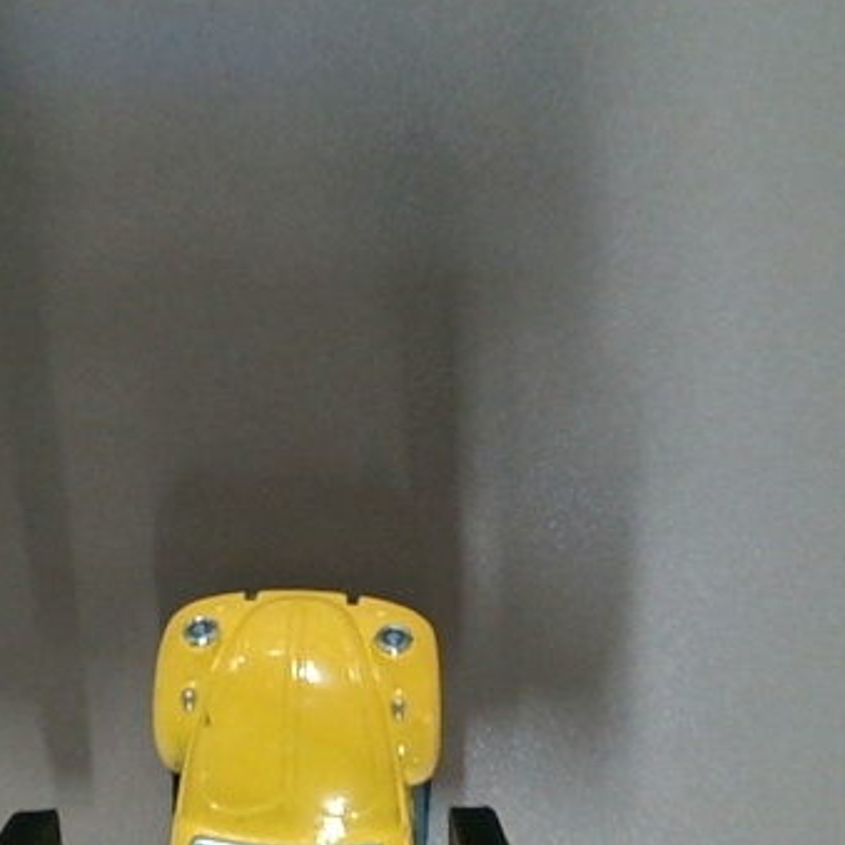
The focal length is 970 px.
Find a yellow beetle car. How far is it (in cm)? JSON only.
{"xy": [295, 699], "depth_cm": 13.4}
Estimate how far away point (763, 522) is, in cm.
16.0
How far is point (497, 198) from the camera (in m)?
0.154
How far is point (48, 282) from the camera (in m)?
0.162
